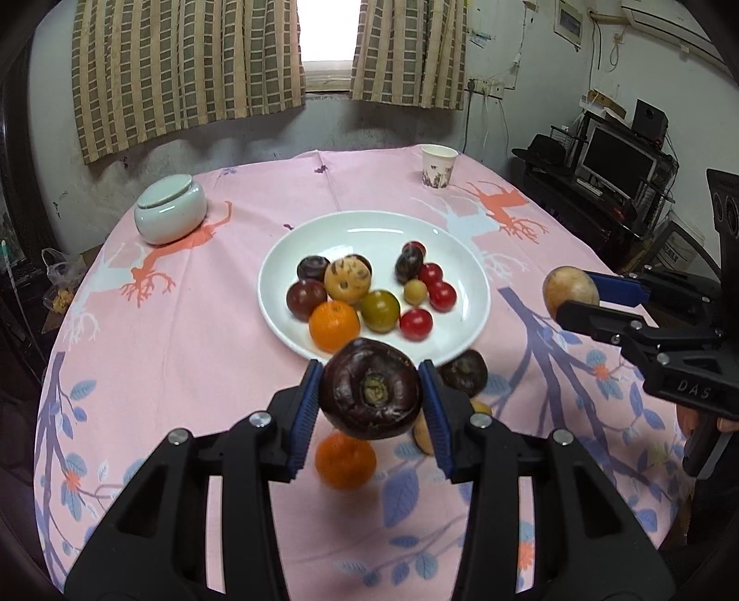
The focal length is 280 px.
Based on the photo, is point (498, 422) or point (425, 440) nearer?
point (498, 422)

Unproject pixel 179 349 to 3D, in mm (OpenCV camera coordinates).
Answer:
(-202, 60, 250)

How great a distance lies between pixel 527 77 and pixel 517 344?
4.862 ft

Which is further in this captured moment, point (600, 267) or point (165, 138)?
point (165, 138)

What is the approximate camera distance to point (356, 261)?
0.890 feet

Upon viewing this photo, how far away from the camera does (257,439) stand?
0.067m

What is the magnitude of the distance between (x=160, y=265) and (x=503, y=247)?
20.88 inches

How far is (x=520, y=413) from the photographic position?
22.8 centimetres

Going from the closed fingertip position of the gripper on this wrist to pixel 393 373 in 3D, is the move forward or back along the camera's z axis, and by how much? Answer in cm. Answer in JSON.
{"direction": "back", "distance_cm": 2.6}

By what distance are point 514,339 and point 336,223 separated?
27.4 cm

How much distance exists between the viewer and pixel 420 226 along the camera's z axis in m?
0.387

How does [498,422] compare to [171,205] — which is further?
[171,205]

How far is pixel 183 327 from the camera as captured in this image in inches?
10.67

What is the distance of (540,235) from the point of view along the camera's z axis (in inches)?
16.99

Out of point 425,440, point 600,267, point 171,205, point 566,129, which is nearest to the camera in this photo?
point 425,440

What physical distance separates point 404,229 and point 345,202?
138 mm

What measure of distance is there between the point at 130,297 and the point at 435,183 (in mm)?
561

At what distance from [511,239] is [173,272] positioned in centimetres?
52.0

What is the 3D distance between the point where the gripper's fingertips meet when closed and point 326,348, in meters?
0.121

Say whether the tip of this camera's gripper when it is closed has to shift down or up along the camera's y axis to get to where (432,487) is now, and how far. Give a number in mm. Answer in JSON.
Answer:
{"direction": "down", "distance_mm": 119}

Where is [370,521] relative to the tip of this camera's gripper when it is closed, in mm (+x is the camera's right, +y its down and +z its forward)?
(1, 135, 31)

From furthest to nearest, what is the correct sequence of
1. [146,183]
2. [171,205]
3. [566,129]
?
[566,129] > [146,183] > [171,205]

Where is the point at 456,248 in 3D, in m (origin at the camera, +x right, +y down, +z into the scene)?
(0.114, -0.060, 0.358)

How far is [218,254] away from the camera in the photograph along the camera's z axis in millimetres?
357

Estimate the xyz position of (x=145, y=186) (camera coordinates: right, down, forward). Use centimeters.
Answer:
(-91.0, -43.7, 82.6)

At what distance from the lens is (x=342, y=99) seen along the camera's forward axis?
2.975ft

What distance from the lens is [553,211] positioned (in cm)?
109.6
